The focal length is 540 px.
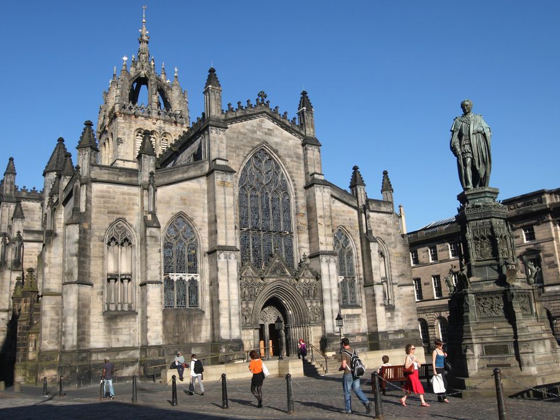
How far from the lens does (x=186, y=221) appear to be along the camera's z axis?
28696mm

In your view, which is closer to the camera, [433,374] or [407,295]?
[433,374]

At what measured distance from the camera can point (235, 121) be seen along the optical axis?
31855 millimetres

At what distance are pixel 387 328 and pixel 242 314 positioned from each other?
10.4m

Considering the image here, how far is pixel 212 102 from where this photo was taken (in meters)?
31.0

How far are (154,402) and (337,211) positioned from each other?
19.9m

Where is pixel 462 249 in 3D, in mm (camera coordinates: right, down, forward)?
(5069, 1109, 15182)

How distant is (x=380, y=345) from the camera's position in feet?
106

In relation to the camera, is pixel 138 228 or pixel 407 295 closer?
pixel 138 228

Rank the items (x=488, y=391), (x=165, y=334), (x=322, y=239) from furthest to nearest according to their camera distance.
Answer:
(x=322, y=239) → (x=165, y=334) → (x=488, y=391)

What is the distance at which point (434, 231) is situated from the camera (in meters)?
50.9

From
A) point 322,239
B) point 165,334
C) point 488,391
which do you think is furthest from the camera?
point 322,239

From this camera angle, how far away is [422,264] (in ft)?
169

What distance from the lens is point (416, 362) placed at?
13356 mm

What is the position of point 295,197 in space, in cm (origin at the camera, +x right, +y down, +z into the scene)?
(93, -76, 3310)

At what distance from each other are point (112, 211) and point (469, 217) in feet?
58.7

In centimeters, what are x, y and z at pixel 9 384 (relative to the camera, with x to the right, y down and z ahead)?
(-1522, 981, 3047)

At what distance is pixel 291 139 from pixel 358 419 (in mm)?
23963

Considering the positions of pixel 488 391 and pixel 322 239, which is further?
pixel 322 239

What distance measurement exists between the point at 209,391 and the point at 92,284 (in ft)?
29.1

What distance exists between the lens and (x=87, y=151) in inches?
1058

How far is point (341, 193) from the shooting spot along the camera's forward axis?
3481cm

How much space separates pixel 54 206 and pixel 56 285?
215 inches
